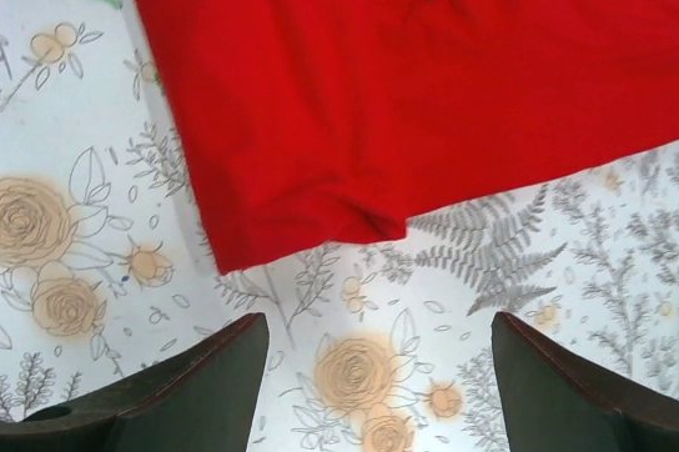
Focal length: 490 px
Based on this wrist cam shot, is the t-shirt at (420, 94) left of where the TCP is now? Nope.
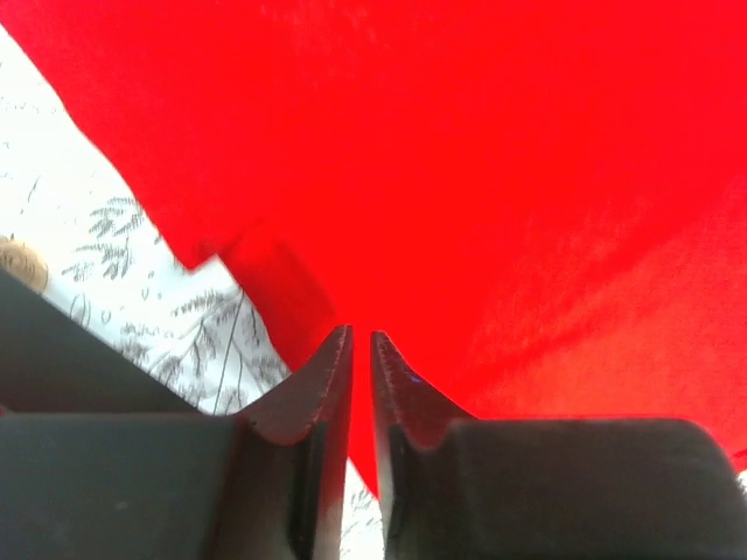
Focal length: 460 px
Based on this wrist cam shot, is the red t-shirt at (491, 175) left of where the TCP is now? Nope.
